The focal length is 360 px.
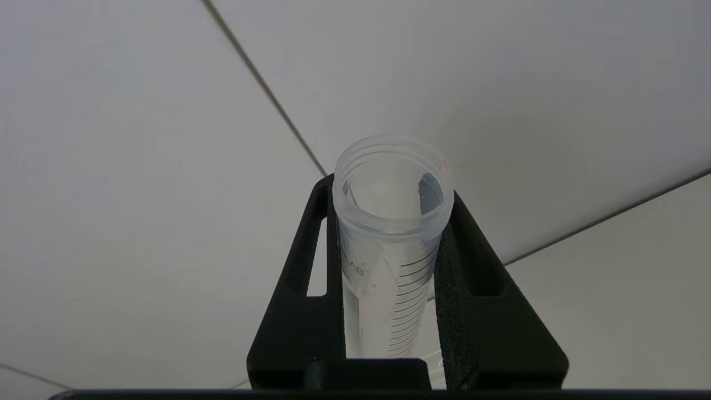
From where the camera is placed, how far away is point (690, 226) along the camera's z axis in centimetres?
39.6

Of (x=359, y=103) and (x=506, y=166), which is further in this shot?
(x=506, y=166)

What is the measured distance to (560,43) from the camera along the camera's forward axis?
29.3 centimetres

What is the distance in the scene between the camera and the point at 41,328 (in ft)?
1.216

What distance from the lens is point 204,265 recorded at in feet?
1.178

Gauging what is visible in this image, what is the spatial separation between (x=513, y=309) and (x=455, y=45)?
25.3 centimetres

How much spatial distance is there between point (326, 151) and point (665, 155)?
38.0 cm

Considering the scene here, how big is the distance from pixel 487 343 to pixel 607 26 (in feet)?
1.107

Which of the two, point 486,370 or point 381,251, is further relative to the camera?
point 381,251

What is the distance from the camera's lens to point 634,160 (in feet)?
1.278

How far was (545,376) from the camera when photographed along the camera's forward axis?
0.203 feet

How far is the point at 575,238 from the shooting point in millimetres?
445

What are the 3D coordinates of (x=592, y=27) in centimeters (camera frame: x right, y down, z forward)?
(19.8, -13.9, 29.1)

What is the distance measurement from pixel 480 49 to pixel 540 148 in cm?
12.9

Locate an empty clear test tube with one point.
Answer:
(391,221)

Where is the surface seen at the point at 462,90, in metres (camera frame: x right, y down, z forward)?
(0.093, -0.089, 0.300)

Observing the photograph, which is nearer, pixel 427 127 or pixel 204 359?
pixel 427 127

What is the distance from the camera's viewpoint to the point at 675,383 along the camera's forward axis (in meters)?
0.318
